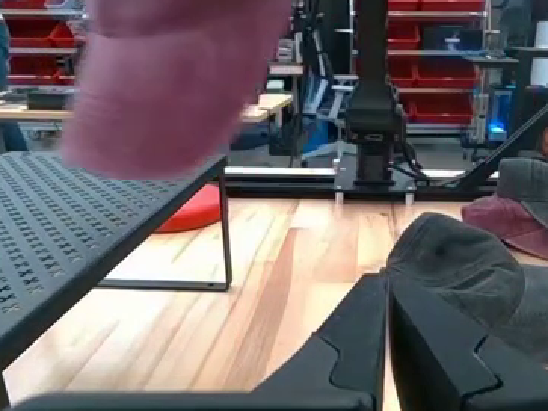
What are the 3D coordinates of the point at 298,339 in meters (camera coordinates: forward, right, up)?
(0.419, 0.022, -0.115)

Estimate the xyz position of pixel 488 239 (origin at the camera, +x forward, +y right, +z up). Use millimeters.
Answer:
(422, 195, -31)

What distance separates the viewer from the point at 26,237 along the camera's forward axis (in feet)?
0.975

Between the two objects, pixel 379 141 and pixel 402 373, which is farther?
pixel 379 141

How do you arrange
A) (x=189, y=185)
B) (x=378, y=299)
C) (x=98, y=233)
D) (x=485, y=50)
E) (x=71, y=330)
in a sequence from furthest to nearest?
(x=485, y=50) → (x=71, y=330) → (x=189, y=185) → (x=98, y=233) → (x=378, y=299)

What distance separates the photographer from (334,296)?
48.2 cm

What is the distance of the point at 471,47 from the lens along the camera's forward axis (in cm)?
429.9

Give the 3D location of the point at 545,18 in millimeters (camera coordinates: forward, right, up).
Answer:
(3667, 2180, 1505)

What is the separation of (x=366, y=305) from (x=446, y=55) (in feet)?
15.409

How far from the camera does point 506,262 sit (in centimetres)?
40.6

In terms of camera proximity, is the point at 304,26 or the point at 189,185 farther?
the point at 304,26

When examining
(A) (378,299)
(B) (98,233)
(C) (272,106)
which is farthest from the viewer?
(C) (272,106)

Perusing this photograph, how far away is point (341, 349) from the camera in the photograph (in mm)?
69

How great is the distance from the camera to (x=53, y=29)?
116.26 inches

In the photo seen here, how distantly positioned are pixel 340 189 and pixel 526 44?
162.37 inches

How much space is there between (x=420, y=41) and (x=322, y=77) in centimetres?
99.1

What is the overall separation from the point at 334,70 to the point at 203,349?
14.397 ft

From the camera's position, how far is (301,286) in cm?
50.8

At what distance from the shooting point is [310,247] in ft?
1.965

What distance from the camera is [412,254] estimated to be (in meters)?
0.441

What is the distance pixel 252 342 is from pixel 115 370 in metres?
0.108

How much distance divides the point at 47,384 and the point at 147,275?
17.7cm
